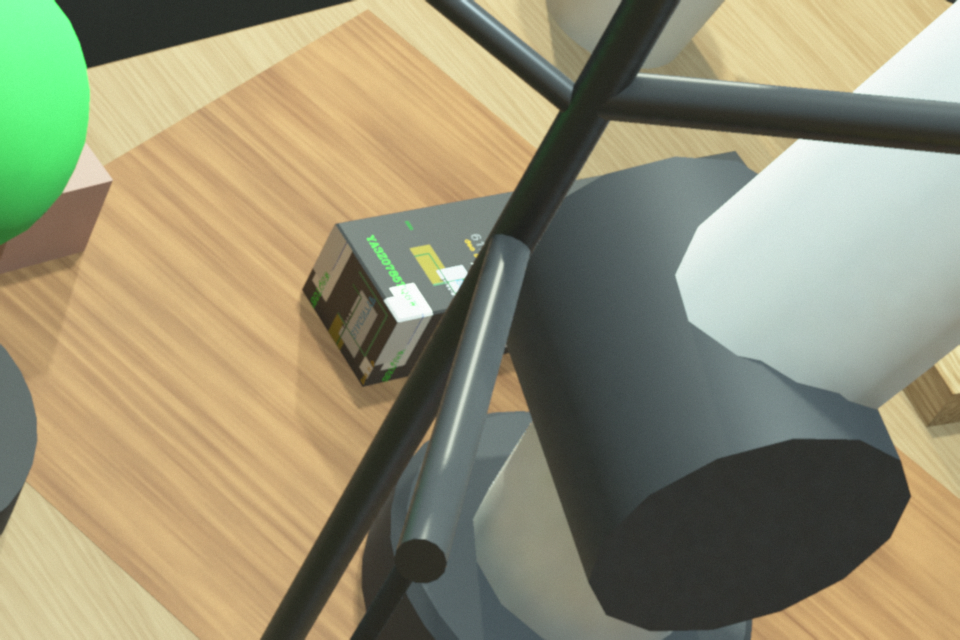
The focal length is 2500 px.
<question>I'd like the distance from the camera to the spot at (687,20).</question>
<answer>about 102.3 cm</answer>
<question>Checking: how far is the spot at (328,251) from my camera right now?</question>
<answer>about 86.5 cm</answer>
<question>Please give distance of the spot at (299,500) from the spot at (70,95).</question>
<answer>about 34.0 cm</answer>
